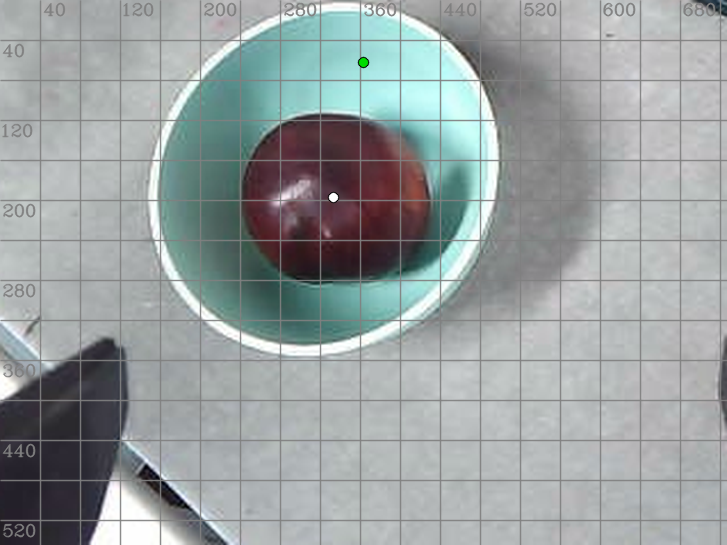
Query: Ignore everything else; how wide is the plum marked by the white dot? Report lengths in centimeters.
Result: 6 centimetres.
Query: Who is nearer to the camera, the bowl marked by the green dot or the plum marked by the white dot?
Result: The plum.
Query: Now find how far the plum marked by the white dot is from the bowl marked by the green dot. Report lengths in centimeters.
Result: 7 centimetres.
